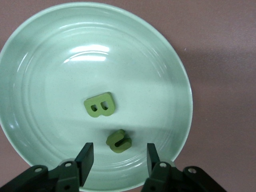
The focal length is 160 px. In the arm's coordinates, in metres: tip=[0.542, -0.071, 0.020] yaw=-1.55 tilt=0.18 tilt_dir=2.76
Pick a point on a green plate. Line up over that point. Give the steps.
Green plate: pixel (168, 60)
Spot straight below the gripper: (121, 147)
Error right in the picture ≈ 0.047 m
Error up in the picture ≈ 0.098 m
Picture right, in the arm's axes = (cos(yaw), sin(yaw)) = (cos(-1.55), sin(-1.55)) = (0.021, -1.000)
Picture up, in the arm's axes = (-sin(yaw), cos(yaw)) = (1.000, 0.021)
Move = error right × picture right + error up × picture up = 0.047 × (0.021, -1.000) + 0.098 × (1.000, 0.021) = (0.099, -0.045) m
Target = tip + move = (0.542, -0.071) + (0.099, -0.045) = (0.641, -0.116) m
Length of the move = √(0.099² + (-0.045)²) = 0.109 m
Already lined up (within 0.02 m)? 0.109 ≥ 0.02, so no
